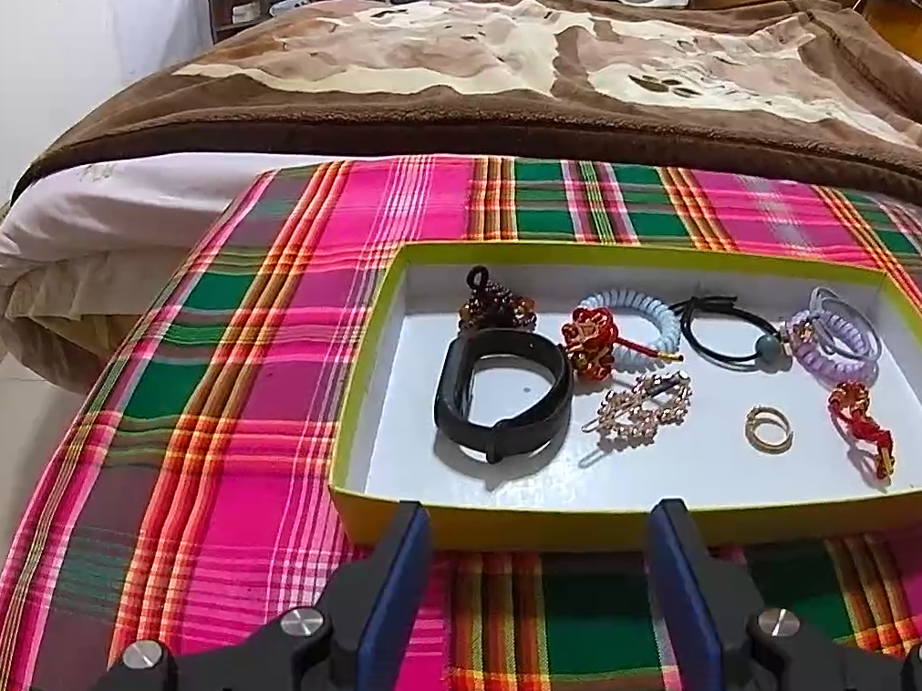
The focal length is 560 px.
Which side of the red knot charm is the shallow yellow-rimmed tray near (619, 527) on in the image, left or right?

left

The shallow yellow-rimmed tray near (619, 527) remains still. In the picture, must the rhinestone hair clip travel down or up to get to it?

down

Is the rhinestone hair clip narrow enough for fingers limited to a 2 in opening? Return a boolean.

true

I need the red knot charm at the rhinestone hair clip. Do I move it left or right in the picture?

left

